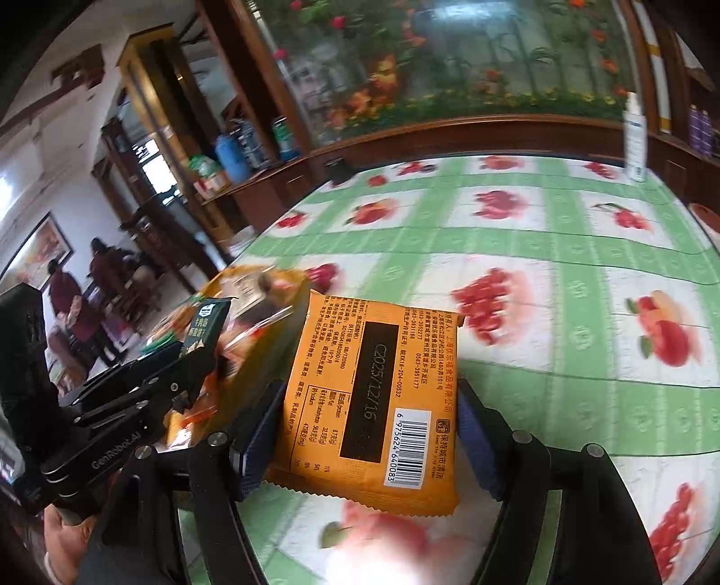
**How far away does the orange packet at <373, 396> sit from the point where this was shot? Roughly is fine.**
0.10 m

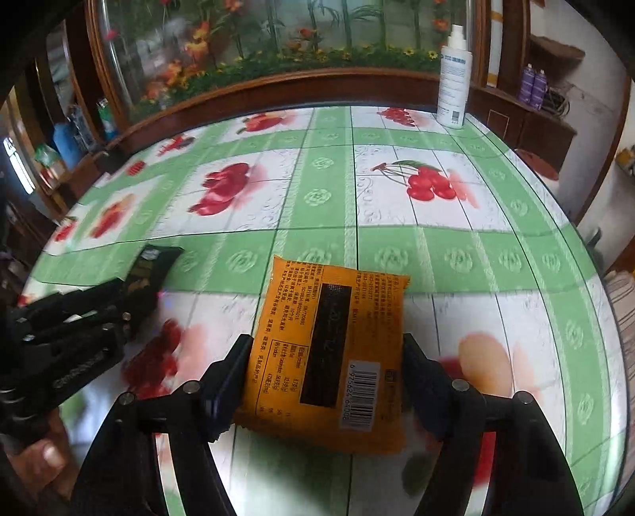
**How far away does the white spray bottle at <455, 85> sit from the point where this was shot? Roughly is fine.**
0.22 m

